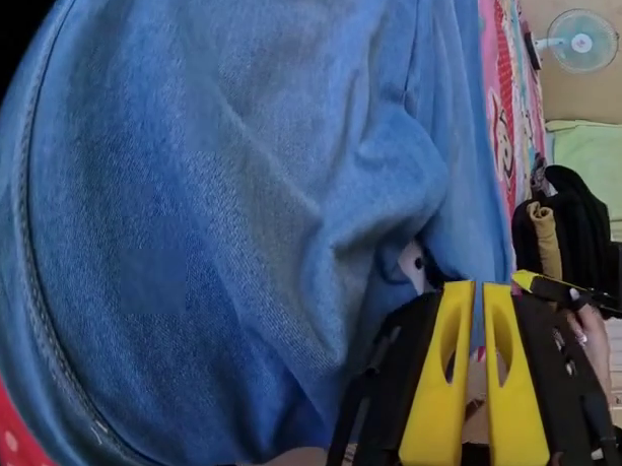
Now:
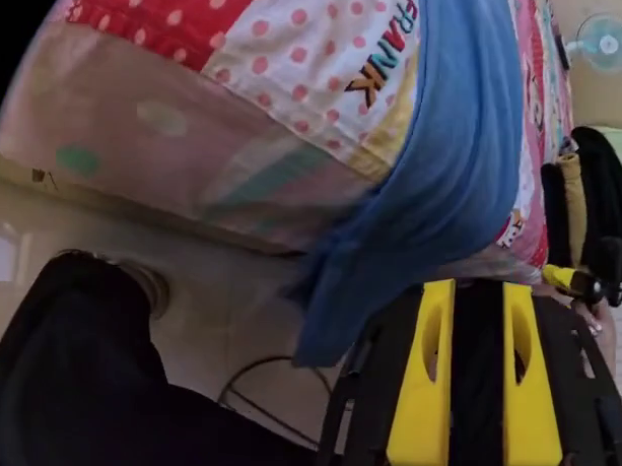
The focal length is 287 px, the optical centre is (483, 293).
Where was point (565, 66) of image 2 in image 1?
[535, 67]
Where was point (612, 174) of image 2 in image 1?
[589, 221]
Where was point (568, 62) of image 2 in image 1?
[538, 62]
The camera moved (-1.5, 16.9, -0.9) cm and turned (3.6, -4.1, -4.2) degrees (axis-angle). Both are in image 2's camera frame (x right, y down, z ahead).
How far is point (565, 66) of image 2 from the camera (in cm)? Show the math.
Match in image 1: (535, 67)
Lens distortion: too large to triangulate
Depth ≈ 117.7 cm
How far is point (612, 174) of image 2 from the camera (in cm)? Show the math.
Match in image 1: (589, 221)
Lens distortion: too large to triangulate
Depth ≈ 57.4 cm
